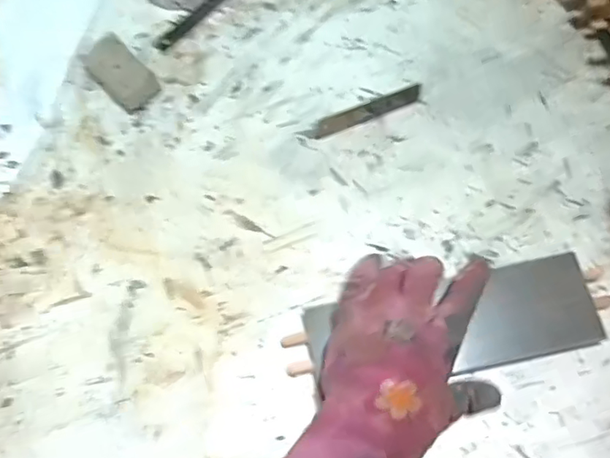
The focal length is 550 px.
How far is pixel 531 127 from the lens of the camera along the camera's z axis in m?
0.46

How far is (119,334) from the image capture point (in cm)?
41.2

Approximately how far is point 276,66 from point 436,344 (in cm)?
28.4

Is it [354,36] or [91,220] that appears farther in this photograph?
[354,36]

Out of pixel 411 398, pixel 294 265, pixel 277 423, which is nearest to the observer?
pixel 411 398

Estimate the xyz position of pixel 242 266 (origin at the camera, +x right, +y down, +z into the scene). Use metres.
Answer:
(-0.048, 0.029, 0.425)

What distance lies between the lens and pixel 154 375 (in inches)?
15.81

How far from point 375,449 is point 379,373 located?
0.04 metres

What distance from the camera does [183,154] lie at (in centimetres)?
46.4

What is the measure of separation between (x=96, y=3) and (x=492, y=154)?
0.38m

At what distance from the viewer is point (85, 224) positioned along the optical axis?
0.45 m

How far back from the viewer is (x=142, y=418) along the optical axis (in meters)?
0.39

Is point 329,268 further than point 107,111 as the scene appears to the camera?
No

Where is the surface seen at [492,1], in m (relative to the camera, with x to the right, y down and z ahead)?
(0.173, -0.210, 0.500)

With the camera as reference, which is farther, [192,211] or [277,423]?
[192,211]

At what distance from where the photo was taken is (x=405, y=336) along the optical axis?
1.099 ft

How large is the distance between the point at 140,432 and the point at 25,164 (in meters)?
0.24

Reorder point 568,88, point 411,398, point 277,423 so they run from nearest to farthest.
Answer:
1. point 411,398
2. point 277,423
3. point 568,88

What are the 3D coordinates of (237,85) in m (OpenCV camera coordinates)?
(-0.058, -0.125, 0.484)

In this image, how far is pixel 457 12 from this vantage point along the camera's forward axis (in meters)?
0.50

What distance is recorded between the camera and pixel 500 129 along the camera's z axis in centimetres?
45.7

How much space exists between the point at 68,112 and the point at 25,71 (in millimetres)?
55

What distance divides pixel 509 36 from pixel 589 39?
7.1 cm
